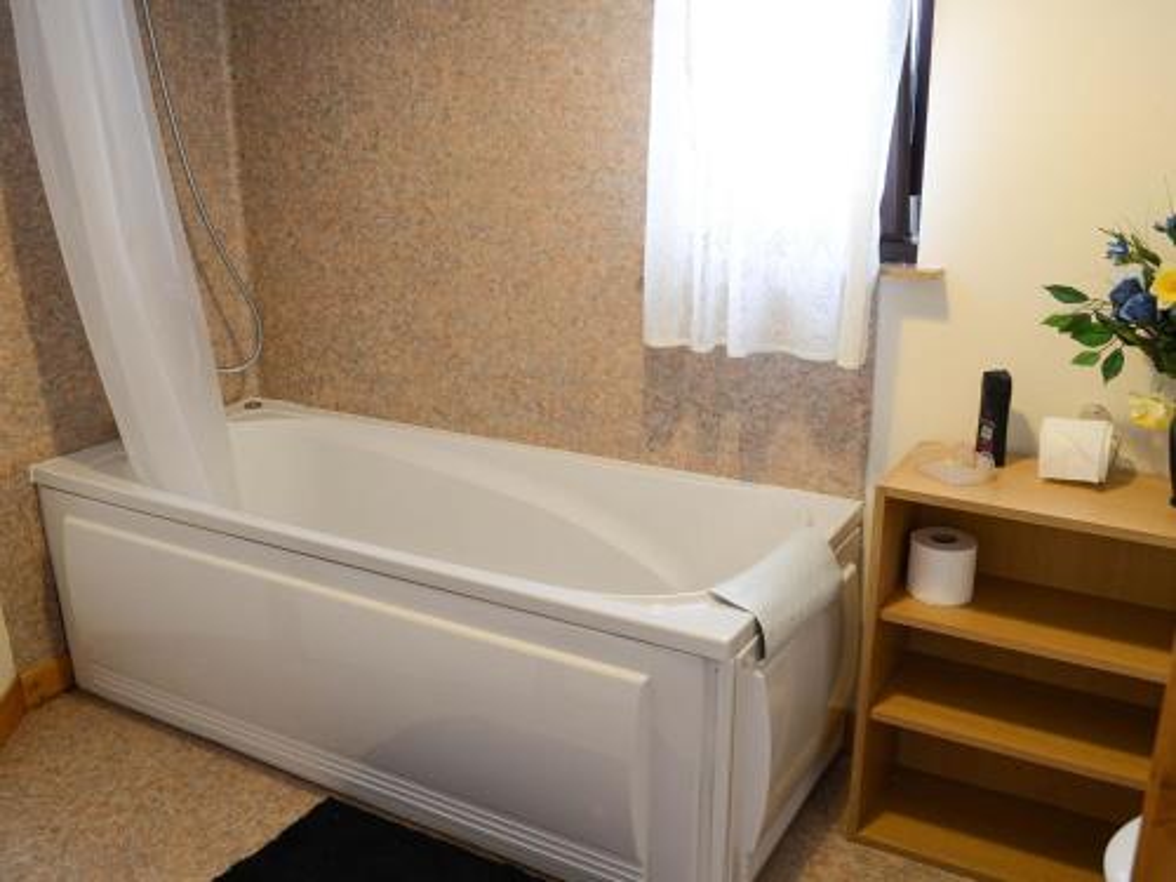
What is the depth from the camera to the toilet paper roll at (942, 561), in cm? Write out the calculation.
Edges: (943, 526), (943, 607)
Real size parallel to the image plane ≈ 15.1 cm
Apparent size = 607 - 526 = 81 px
Focal length ≈ 1020 px
Depth = focal length × real size / apparent size = 1020 × 15.1 / 81 = 190.1 cm
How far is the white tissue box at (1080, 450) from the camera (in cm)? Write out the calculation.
Edges: (1037, 450), (1113, 450)
Real size parallel to the image plane ≈ 13.3 cm
Apparent size = 1113 - 1037 = 76 px
Depth = focal length × real size / apparent size = 1020 × 13.3 / 76 = 178.5 cm
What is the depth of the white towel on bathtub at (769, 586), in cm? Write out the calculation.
Edges: (736, 608), (825, 537)
Real size parallel to the image plane ≈ 20.0 cm
Apparent size = √((825 - 736)² + (608 - 537)²) = 114 px
Depth = focal length × real size / apparent size = 1020 × 20.0 / 114 = 178.9 cm
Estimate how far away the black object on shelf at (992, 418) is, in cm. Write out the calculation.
Edges: (1003, 369), (995, 467)
Real size parallel to the image plane ≈ 18.2 cm
Apparent size = √((1003 - 995)² + (467 - 369)²) = 98 px
Depth = focal length × real size / apparent size = 1020 × 18.2 / 98 = 189.4 cm
